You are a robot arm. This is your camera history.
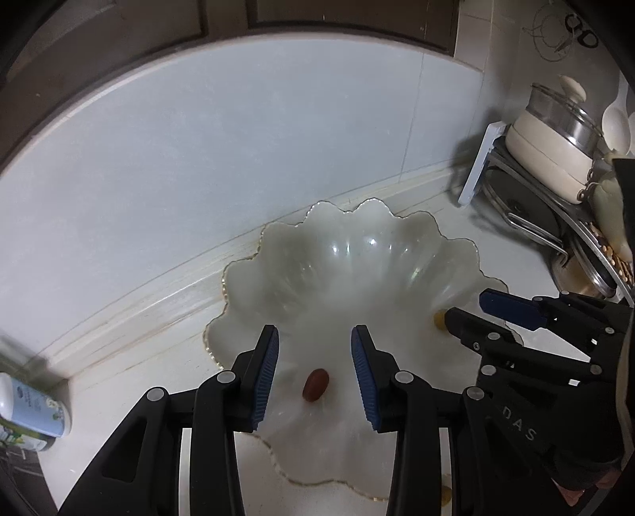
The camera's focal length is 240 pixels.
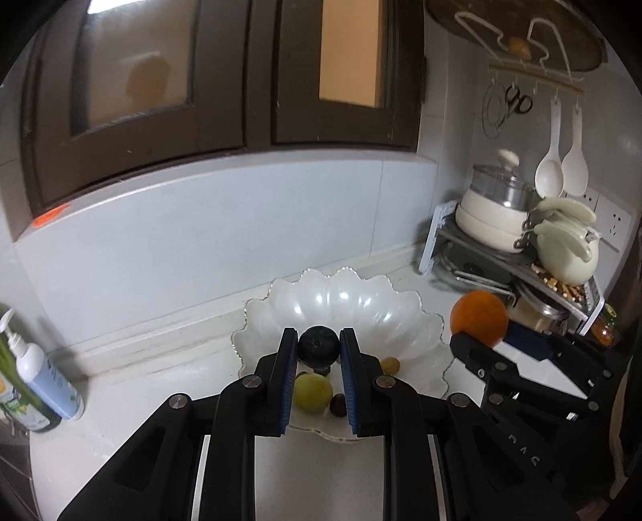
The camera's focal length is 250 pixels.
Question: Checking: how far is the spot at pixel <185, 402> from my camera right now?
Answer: 61 mm

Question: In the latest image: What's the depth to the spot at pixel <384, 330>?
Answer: 374 mm

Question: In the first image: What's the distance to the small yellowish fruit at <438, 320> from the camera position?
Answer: 235 mm

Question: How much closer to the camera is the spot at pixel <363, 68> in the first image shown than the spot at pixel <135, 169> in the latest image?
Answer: 78 mm

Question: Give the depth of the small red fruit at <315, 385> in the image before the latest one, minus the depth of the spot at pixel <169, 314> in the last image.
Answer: -117 mm

